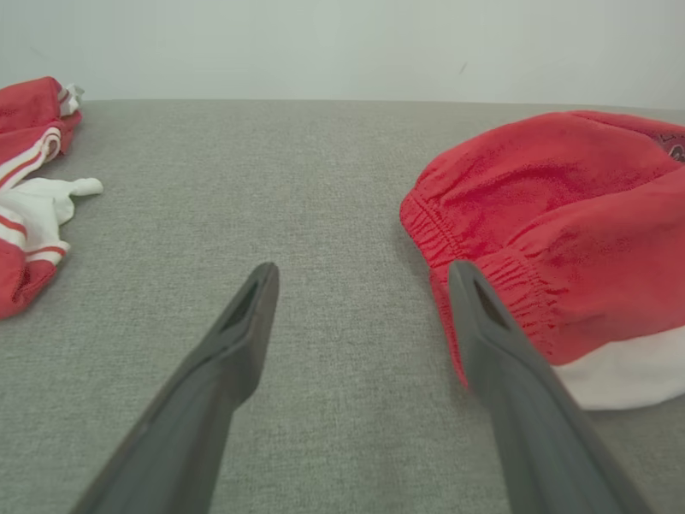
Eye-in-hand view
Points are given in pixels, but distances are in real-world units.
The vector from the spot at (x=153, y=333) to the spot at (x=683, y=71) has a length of 0.87 m.
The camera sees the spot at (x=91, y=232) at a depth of 0.25 m.
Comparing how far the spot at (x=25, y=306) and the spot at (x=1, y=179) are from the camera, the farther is the spot at (x=1, y=179).
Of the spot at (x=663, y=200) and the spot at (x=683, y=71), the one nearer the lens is the spot at (x=663, y=200).
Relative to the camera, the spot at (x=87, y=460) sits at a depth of 0.16 m.
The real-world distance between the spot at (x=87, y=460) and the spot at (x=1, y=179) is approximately 0.22 m.
